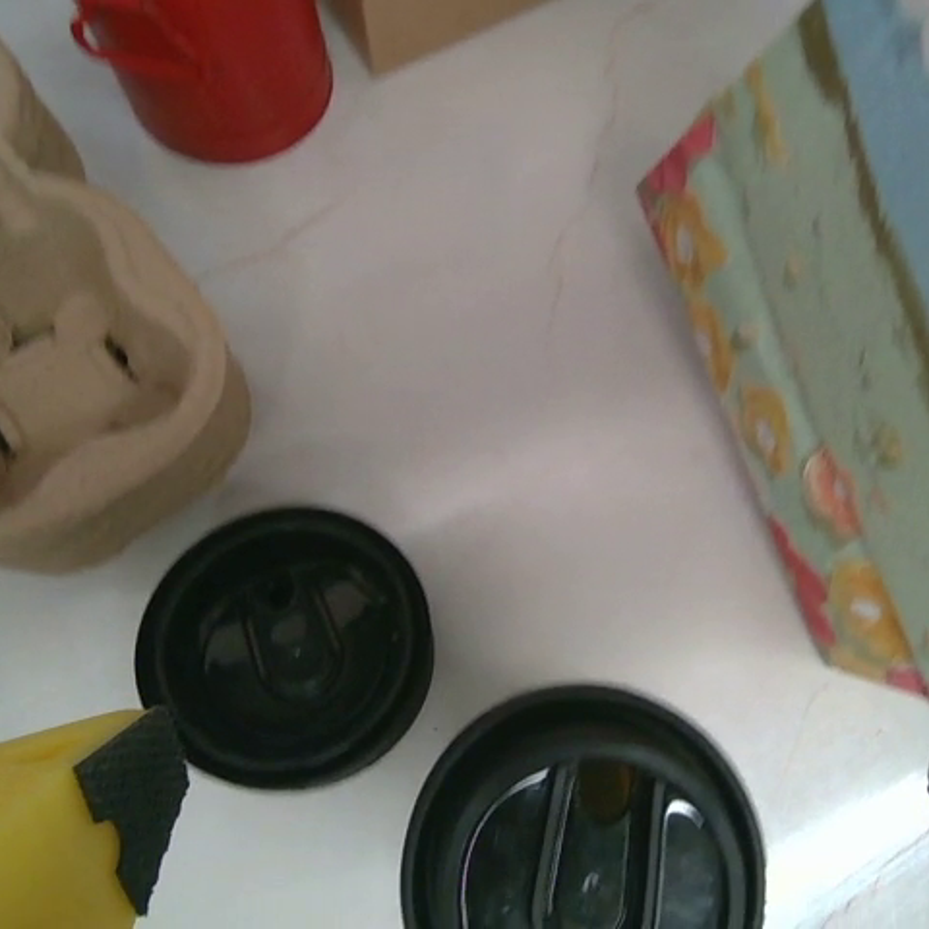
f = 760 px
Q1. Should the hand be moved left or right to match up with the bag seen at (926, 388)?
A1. right

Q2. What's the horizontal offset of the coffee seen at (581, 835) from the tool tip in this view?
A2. right 0.8 cm

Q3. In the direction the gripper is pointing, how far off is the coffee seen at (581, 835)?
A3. 5.4 cm

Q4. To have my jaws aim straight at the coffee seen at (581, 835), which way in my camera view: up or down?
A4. down

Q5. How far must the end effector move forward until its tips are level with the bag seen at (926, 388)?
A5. 11.0 cm

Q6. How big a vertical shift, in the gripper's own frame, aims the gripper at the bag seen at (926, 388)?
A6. up 0.7 cm

